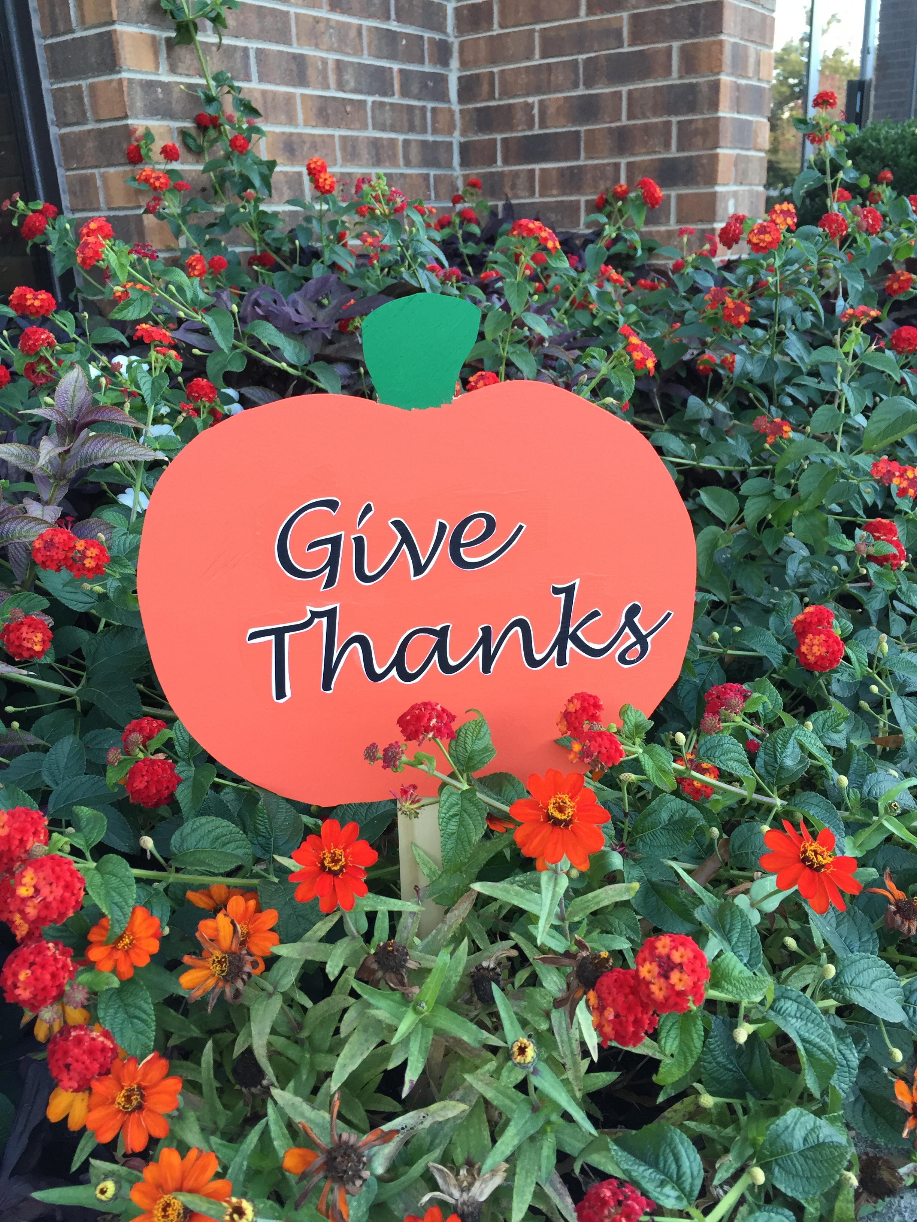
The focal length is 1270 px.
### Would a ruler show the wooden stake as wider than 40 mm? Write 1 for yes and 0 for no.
0

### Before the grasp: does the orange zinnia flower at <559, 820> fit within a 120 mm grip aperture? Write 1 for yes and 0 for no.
1

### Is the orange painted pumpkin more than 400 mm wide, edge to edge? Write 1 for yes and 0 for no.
0

